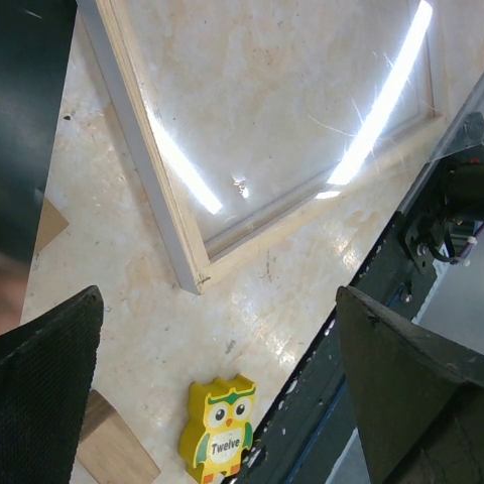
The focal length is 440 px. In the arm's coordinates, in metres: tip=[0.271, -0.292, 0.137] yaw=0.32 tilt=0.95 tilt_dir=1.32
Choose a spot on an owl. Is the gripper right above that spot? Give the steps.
Owl: pixel (217, 433)
Spot straight below the gripper: (90, 257)
Error right in the image ≈ 0.083 m
Error up in the image ≈ -0.130 m
Image right, in the arm's axes = (cos(yaw), sin(yaw)) = (cos(0.32), sin(0.32)) = (0.949, 0.315)
Image up, in the arm's axes = (-sin(yaw), cos(yaw)) = (-0.315, 0.949)
Move = error right × image right + error up × image up = 0.083 × (0.949, 0.315) + (-0.130) × (-0.315, 0.949) = (0.120, -0.097) m
Target = tip + move = (0.271, -0.292) + (0.120, -0.097) = (0.391, -0.389) m
Length of the move = √(0.120² + (-0.097)²) = 0.154 m
Lined up (within 0.02 m)? 0.154 ≥ 0.02, so no
